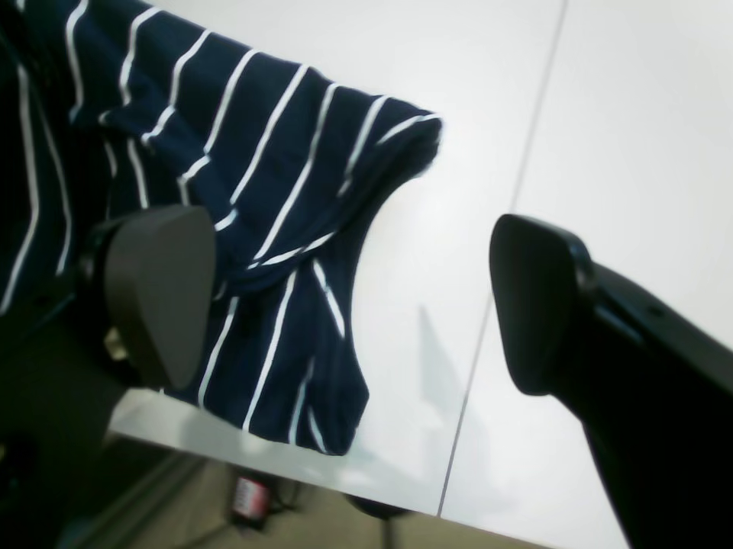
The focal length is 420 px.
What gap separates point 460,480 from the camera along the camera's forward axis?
0.737ft

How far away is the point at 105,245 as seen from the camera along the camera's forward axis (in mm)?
69

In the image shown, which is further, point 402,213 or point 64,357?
point 402,213

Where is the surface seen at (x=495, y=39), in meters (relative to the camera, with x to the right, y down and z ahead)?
(0.067, -0.124, 0.222)

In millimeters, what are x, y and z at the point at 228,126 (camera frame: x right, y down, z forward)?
(-72, -78, 215)

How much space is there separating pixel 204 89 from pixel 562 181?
19.3 cm

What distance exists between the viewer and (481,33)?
0.729ft

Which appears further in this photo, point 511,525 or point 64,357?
point 511,525

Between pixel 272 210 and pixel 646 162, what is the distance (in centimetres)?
19.6

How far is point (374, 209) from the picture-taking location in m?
0.22

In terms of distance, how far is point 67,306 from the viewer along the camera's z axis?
6.3 centimetres

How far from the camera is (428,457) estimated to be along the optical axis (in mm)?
225

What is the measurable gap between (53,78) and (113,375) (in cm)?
22.5

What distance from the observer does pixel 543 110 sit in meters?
0.22

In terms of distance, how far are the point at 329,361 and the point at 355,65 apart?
6.14 inches

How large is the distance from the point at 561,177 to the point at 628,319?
18.0cm

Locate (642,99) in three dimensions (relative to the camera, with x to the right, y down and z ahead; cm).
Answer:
(14.3, -9.1, 22.3)

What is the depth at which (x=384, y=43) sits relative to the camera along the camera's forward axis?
0.729 ft

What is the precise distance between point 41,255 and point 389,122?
0.20 metres

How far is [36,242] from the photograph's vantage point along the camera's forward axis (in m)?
0.22
